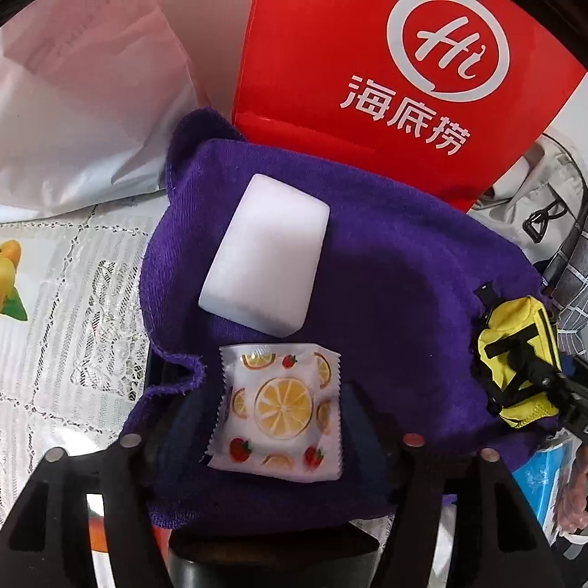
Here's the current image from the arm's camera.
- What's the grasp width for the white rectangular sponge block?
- The real width of the white rectangular sponge block is roughly 49 millimeters.
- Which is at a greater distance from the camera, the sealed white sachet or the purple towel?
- Of the sealed white sachet and the purple towel, the one sitting further away is the purple towel.
